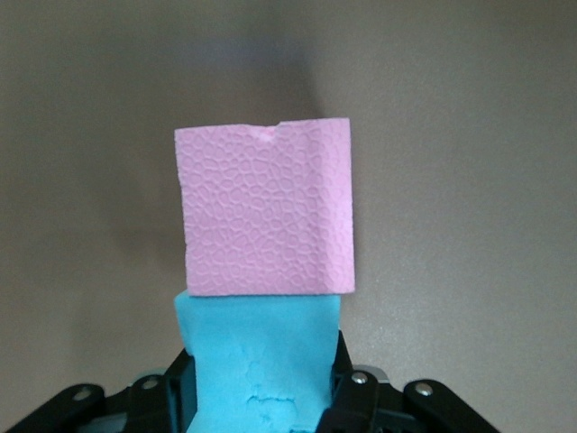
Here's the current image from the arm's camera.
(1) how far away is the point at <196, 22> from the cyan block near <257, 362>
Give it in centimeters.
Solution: Around 16.1 centimeters, point to point.
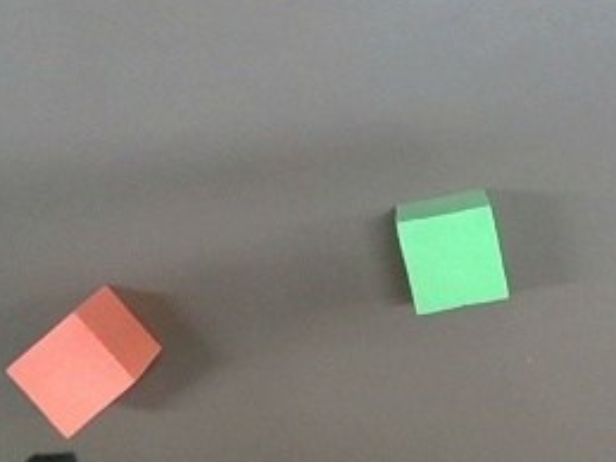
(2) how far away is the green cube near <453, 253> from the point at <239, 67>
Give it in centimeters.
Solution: Around 18.8 centimeters, point to point.
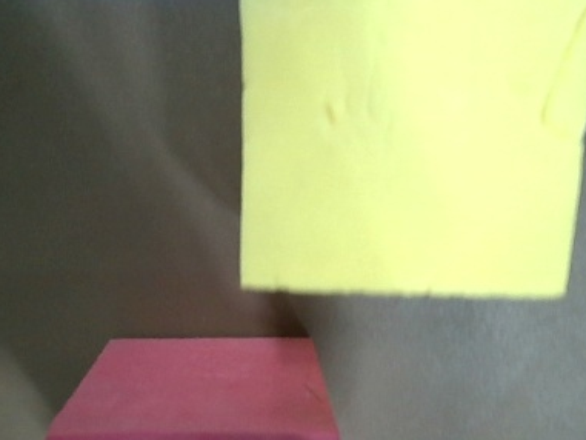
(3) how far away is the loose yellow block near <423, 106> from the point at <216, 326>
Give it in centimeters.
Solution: Around 9.5 centimeters, point to point.
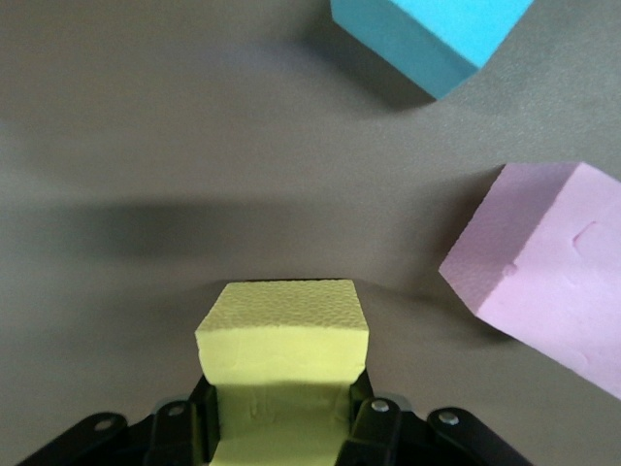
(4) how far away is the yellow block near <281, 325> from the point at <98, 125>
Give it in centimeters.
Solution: Around 14.6 centimeters, point to point.
